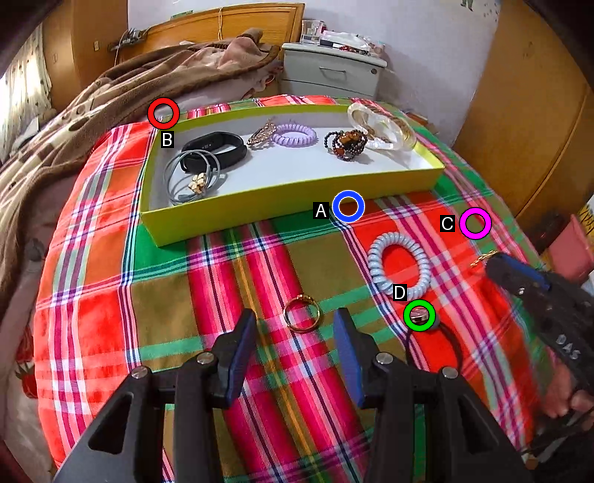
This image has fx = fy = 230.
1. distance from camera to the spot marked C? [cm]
Around 19.6 cm.
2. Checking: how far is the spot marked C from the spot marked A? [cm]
Around 16.1 cm.
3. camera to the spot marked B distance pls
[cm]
Around 36.7 cm.
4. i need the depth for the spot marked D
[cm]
Around 12.0 cm.
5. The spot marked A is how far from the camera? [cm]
Around 18.4 cm.
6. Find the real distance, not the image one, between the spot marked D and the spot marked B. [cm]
Around 55.8 cm.
